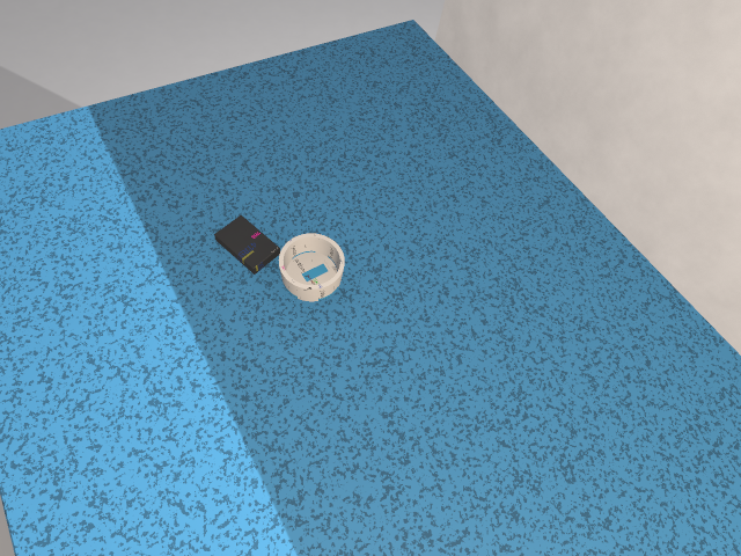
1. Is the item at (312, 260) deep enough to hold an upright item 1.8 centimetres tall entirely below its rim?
yes
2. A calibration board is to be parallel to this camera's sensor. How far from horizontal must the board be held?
roughly 30 deg
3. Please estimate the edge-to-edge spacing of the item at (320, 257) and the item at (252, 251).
roughly 1.1 centimetres
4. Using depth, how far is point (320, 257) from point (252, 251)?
roughly 7.6 centimetres
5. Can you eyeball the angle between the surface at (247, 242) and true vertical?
roughly 90 deg
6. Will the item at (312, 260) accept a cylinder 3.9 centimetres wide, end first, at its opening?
yes
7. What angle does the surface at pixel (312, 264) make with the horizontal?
roughly 0 deg
